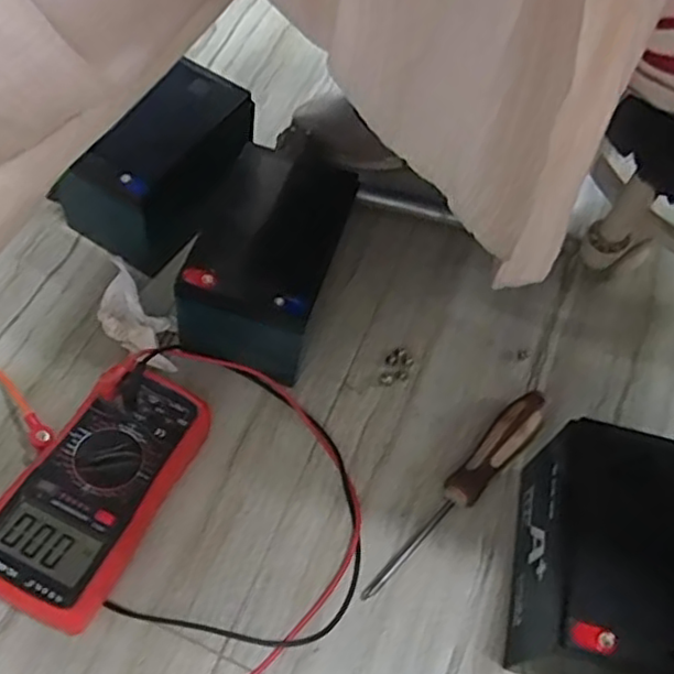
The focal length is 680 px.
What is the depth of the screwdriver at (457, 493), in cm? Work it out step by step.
Opposite edges: (543, 395), (361, 599)
Physical size parallel to the image plane: about 21.0 cm
Size in pixels = sqrt((543 - 361)^2 + (599 - 395)^2) = 273 px
Depth = focal length * physical size / size in pixels = 680 * 21.0 / 273 = 52.3 cm
